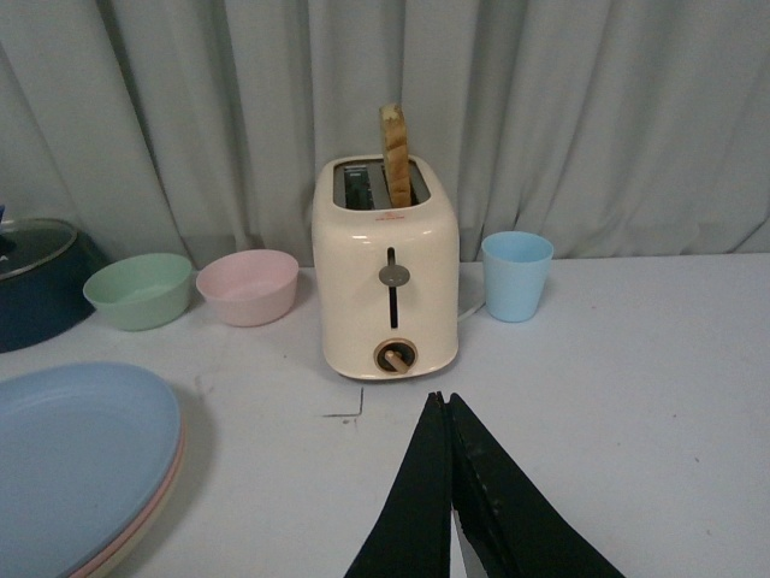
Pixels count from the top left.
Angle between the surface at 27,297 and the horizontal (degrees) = 84
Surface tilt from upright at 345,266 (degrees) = 8
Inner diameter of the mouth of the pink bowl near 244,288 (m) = 0.111
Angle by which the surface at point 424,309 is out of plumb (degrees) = 3
